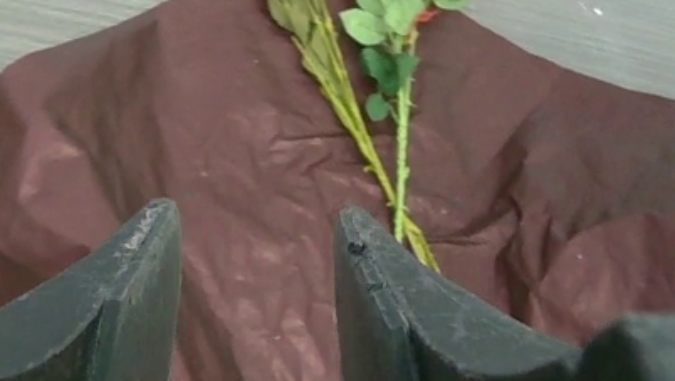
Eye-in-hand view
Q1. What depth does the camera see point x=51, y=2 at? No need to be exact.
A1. 50 centimeters

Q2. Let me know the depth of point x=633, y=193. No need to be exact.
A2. 51 centimeters

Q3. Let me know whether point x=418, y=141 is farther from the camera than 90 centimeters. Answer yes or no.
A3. No

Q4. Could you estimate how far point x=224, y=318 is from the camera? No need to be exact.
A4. 44 centimeters

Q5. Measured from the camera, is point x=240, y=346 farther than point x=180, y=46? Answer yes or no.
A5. No

